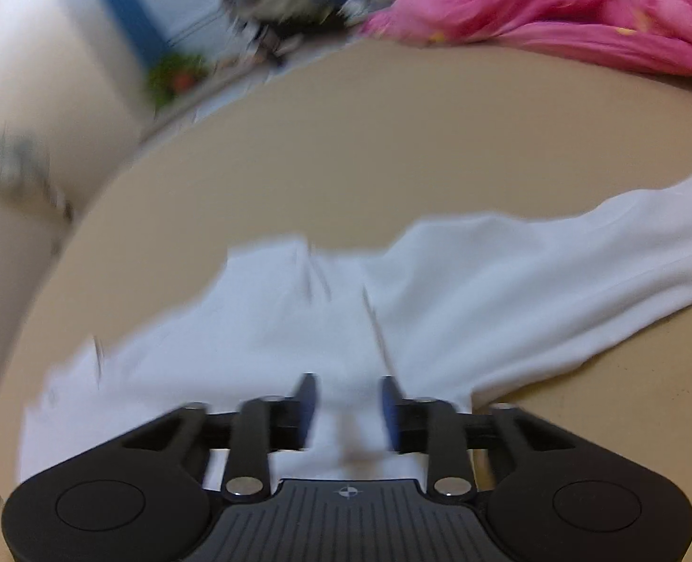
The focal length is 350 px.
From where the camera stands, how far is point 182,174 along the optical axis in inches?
27.54

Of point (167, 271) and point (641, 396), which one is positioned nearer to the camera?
point (641, 396)

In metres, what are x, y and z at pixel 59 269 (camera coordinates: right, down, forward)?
(-0.831, -0.047, 0.776)

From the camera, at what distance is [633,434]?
130 millimetres

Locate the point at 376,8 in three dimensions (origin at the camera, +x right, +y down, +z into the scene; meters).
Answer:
(0.150, -1.421, 1.431)

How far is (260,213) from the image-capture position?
420 mm

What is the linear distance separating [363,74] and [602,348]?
0.764 m

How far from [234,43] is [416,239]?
6.277 ft

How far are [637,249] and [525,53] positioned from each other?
58.6 centimetres

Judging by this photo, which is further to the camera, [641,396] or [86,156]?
[86,156]

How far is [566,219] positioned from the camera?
237 mm

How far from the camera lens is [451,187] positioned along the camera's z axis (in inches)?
12.69

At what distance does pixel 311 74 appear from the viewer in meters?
0.921

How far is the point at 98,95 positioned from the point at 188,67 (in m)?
0.595

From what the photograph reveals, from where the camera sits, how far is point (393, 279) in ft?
0.771

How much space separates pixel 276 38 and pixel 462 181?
1733 millimetres

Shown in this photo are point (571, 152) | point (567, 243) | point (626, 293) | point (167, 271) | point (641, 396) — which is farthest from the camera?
point (167, 271)

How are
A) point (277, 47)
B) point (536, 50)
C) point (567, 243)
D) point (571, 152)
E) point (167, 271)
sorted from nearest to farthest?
point (567, 243), point (571, 152), point (167, 271), point (536, 50), point (277, 47)

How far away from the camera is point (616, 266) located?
0.190 meters

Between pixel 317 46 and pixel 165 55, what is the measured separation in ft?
3.669

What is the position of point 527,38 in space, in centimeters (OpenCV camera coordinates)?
(36.8, -51.0, 53.1)

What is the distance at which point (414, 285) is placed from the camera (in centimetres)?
22.8

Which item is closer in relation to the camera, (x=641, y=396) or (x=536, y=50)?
(x=641, y=396)
